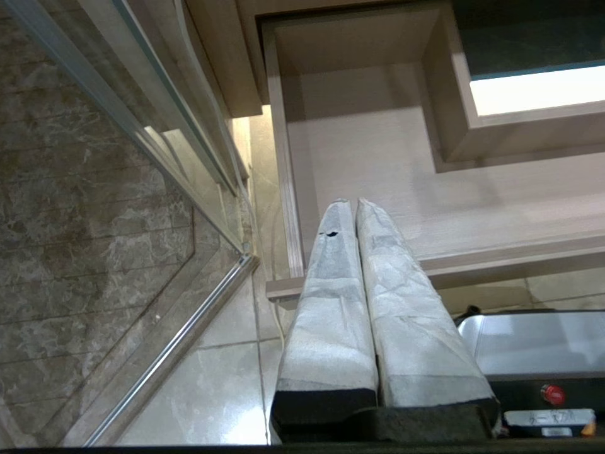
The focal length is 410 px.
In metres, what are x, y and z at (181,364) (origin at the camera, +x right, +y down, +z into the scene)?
(-0.233, 0.263, 0.778)

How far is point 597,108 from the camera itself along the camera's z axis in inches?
21.82

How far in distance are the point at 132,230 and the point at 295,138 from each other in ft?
1.343

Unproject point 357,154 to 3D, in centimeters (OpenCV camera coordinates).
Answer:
(8.7, -11.7, 65.2)

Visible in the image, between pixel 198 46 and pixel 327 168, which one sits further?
pixel 327 168

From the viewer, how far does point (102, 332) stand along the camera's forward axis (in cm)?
77.6

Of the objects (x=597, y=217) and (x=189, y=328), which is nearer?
(x=597, y=217)

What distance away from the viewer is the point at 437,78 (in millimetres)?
623

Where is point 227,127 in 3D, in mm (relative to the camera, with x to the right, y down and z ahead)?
(-124, -161, 664)

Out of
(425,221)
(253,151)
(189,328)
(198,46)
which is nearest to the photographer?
(198,46)

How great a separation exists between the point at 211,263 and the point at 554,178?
2.095 feet

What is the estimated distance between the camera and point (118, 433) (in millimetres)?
736

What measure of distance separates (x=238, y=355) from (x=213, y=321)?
0.083 m

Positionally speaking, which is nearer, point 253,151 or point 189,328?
point 189,328

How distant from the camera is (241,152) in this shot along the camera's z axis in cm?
76.6

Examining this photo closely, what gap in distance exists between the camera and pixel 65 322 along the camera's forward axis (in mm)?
783

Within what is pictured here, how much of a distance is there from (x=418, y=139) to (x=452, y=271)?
303mm

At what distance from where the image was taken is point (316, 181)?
0.640 m

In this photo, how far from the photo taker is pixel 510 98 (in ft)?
2.318

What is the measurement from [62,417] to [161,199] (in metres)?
0.443

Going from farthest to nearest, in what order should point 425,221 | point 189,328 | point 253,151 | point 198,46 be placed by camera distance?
point 253,151 → point 189,328 → point 425,221 → point 198,46

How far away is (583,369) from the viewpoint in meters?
0.584

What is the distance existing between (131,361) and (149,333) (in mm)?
58
